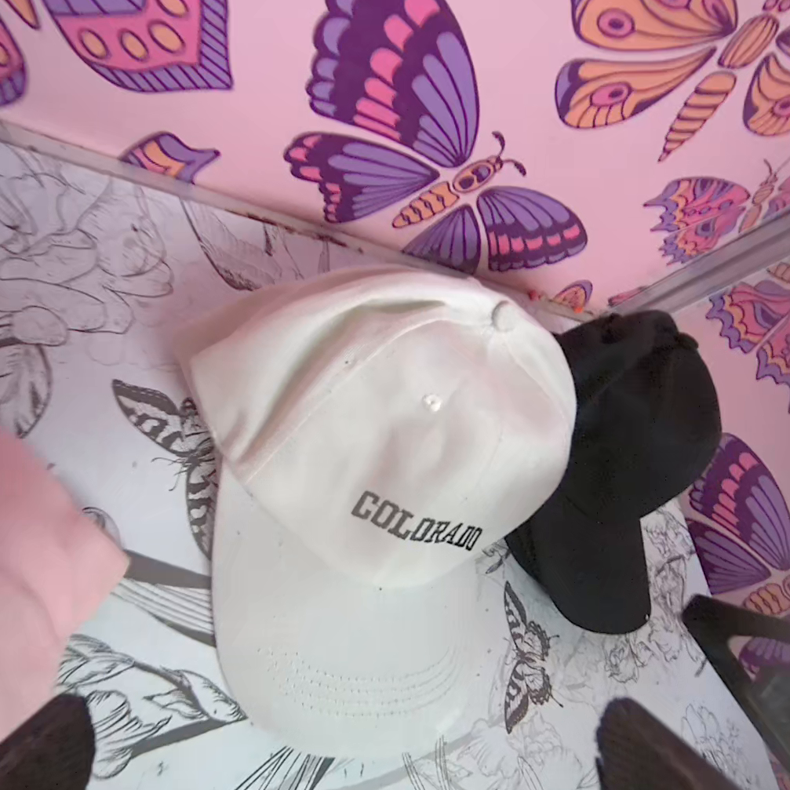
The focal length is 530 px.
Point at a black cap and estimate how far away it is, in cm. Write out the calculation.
Position in the image: (648, 430)
Edge pixels: (578, 624), (659, 311)
Span in the image = sqrt((659 - 578)**2 + (624 - 311)**2) = 323 px
Real span ~ 21.8 cm
Depth = focal length * real span / span in the image = 530 * 21.8 / 323 = 35.8 cm
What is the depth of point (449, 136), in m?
0.37
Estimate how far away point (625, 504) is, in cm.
38.3
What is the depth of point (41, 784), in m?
0.08
